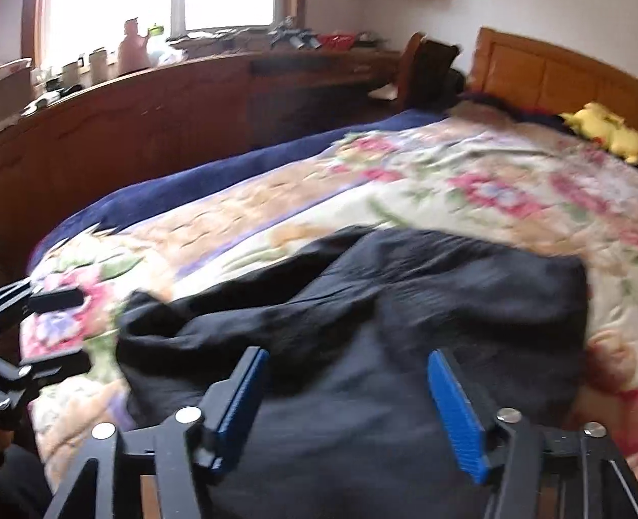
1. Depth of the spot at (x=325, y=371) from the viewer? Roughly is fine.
19 centimeters
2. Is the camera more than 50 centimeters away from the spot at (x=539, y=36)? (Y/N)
Y
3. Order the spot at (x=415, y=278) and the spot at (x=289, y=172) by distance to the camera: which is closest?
The spot at (x=415, y=278)
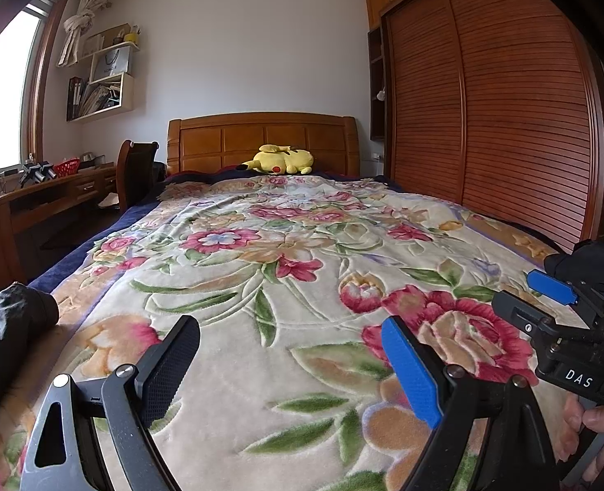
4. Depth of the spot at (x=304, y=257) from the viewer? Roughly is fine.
55 centimeters
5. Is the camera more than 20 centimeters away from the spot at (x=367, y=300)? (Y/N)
Y
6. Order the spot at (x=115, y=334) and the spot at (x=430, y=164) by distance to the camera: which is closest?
The spot at (x=115, y=334)
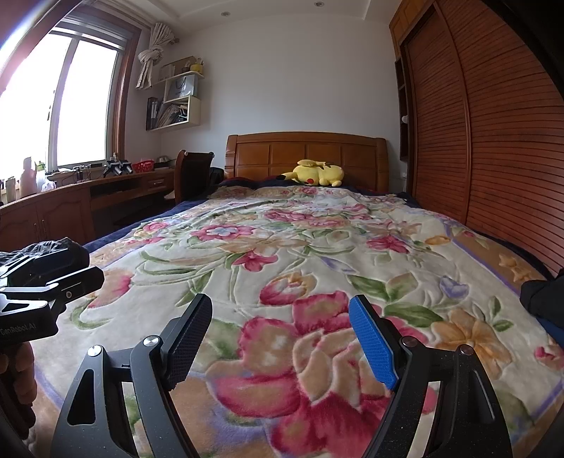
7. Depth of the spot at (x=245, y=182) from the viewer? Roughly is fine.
170 centimeters
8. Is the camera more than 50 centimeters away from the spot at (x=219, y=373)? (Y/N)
N
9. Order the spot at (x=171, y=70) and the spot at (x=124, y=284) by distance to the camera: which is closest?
The spot at (x=124, y=284)
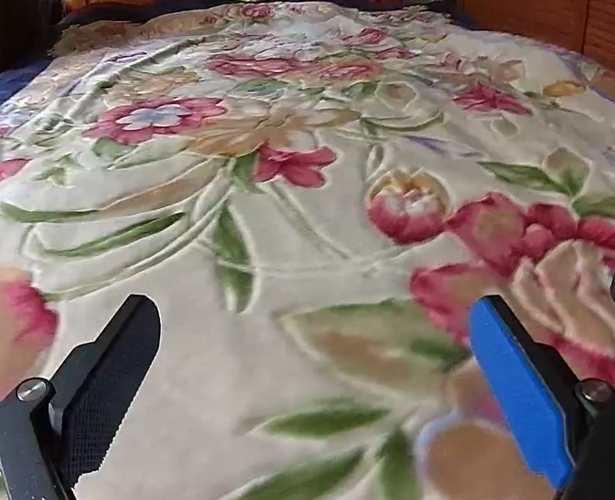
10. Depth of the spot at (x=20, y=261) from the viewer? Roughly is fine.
31 centimeters
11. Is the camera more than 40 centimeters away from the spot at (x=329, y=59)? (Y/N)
Y
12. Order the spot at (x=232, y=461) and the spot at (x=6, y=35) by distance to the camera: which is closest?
The spot at (x=232, y=461)
